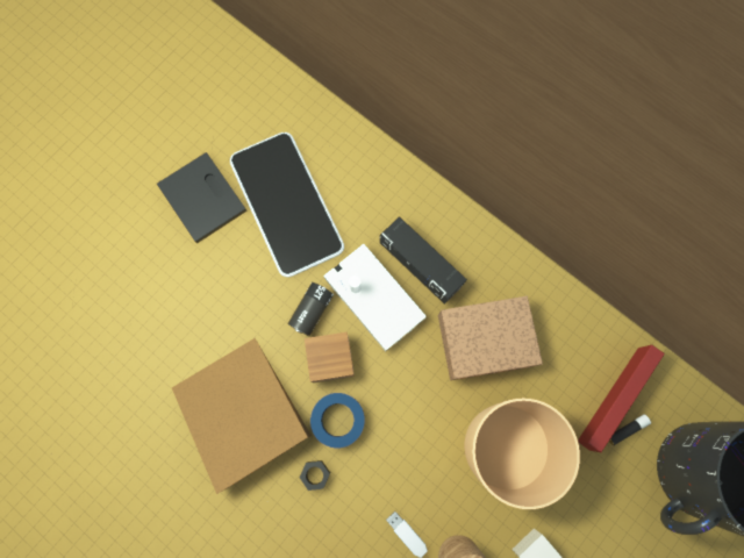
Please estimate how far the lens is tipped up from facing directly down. 12°
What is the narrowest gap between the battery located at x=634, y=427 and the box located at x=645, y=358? 0.6 cm
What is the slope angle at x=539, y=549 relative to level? 0°
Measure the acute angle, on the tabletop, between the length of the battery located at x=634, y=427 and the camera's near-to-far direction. 61°
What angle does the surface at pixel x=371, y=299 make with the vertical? 90°
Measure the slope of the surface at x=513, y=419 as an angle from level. 0°
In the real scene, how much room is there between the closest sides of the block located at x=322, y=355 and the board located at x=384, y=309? 1.9 cm
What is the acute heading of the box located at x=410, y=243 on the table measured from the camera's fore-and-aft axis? 45°
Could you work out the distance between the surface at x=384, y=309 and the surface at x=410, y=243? 7.3 cm
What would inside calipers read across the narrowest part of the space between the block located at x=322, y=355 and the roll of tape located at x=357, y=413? 1.4 cm
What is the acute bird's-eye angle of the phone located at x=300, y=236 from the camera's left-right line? 65°
